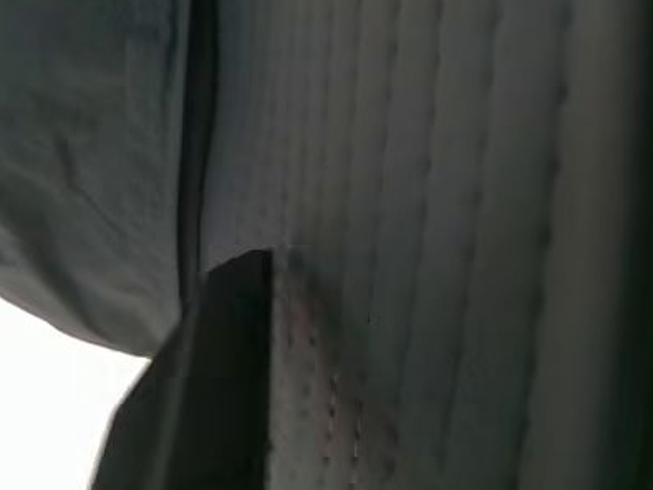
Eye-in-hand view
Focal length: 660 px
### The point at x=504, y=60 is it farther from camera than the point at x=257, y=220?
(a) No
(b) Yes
(a) No

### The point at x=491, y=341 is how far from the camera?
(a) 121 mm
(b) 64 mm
(b) 64 mm

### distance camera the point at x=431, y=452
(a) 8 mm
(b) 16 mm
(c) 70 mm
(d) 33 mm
(c) 70 mm

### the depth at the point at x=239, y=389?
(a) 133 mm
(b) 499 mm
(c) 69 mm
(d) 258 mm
(c) 69 mm

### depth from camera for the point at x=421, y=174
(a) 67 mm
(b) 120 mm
(a) 67 mm

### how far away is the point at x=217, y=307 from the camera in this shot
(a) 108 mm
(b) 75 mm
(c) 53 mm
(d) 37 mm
(b) 75 mm

